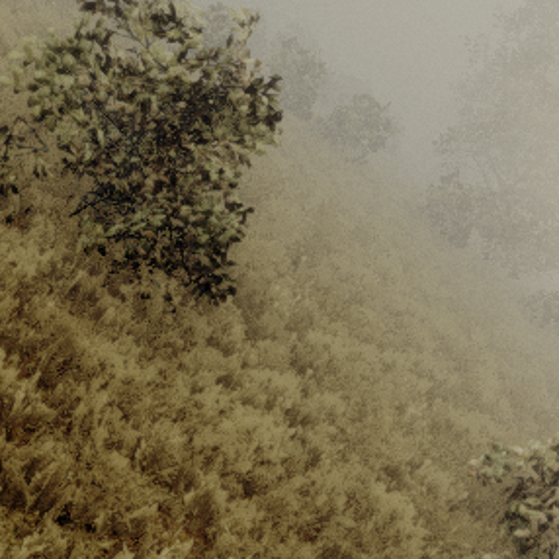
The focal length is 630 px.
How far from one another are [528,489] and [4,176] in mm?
6492

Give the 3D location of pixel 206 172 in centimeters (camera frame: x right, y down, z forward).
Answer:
(-71, -105, 622)

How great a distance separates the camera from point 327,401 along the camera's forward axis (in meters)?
6.88

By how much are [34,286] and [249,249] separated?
306cm

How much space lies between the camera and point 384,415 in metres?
6.79

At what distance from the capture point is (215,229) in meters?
6.02

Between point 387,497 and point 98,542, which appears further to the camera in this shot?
point 387,497

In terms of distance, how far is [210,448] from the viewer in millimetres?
4982

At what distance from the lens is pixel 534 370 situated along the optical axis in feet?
52.7

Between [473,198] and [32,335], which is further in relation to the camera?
[473,198]

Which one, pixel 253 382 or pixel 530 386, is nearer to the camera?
pixel 253 382

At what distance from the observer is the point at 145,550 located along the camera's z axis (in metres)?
4.00

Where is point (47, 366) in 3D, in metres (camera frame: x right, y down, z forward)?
(-1.80, 0.68, 4.99)

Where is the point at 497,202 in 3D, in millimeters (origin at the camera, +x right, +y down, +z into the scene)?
(9778, -3457, 27462)

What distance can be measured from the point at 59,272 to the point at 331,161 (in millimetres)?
17360

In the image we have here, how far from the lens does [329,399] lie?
6879mm

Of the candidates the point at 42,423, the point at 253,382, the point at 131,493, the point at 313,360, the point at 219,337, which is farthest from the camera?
the point at 313,360

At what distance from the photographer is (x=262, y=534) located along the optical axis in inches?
197

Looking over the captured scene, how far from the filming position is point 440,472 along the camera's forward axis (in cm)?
699

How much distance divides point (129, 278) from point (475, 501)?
16.2 feet

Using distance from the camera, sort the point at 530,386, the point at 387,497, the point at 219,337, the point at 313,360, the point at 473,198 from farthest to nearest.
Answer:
1. the point at 473,198
2. the point at 530,386
3. the point at 313,360
4. the point at 219,337
5. the point at 387,497

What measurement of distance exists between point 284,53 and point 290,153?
9528 mm

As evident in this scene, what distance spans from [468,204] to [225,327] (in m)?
19.7
